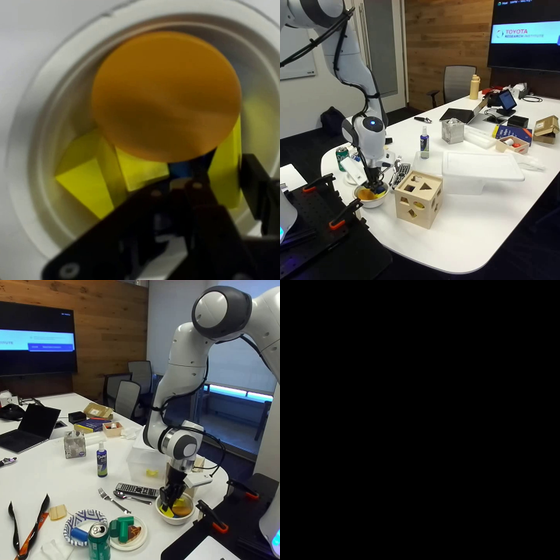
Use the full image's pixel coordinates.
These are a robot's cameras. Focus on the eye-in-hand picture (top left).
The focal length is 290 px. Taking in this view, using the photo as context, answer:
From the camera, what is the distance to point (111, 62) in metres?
0.125

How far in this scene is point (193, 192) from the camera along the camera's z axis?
0.396 ft

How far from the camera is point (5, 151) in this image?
184 millimetres

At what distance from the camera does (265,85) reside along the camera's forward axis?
0.520 ft

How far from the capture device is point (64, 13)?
168 mm

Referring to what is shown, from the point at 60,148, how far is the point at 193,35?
9.0 centimetres

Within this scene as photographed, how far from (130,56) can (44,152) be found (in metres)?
0.060

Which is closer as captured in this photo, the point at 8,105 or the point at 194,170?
the point at 194,170

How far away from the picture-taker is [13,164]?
0.425ft

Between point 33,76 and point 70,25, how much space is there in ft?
0.119

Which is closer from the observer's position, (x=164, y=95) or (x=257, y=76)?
(x=164, y=95)

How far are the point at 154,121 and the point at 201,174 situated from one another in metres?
0.036

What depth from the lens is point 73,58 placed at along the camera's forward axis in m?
0.117

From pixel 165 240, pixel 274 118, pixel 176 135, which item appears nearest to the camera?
pixel 165 240

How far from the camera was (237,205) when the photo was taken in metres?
0.162

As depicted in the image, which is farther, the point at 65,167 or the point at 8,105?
the point at 8,105

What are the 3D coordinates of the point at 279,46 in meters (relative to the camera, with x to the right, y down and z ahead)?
(0.070, -0.047, 0.137)

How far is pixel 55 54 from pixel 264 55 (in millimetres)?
103

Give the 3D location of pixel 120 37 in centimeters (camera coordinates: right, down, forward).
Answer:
(-0.8, -4.4, 12.4)

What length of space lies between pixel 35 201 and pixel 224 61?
10.8 centimetres

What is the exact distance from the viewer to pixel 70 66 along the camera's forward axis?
11.8 cm

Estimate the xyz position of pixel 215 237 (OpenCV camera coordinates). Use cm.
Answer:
(2.3, 3.0, 8.5)

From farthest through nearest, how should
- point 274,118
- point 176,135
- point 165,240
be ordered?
point 274,118 > point 176,135 > point 165,240
